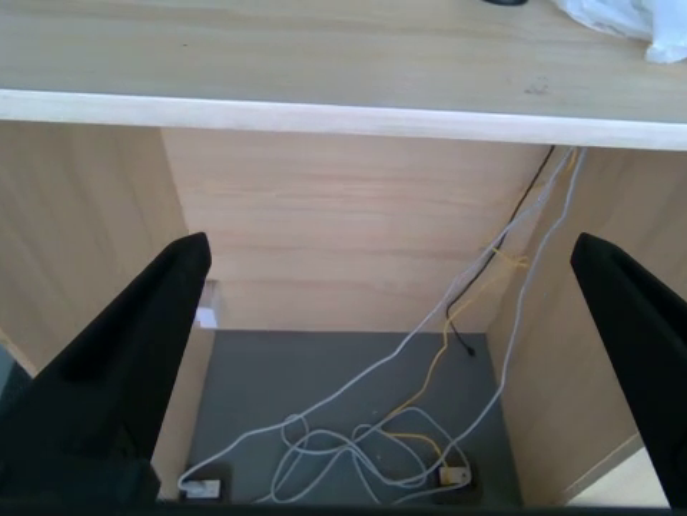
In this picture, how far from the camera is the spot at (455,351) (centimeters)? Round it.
Approximately 121 centimeters.
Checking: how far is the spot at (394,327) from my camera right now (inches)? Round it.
49 inches from the camera.
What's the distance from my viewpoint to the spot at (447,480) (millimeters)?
It's about 1023 millimeters away.
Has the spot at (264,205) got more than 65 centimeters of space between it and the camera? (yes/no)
yes
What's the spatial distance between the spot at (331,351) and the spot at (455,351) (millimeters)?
About 323 millimeters, straight-line.
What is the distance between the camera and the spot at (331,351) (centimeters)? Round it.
Its depth is about 120 centimeters.
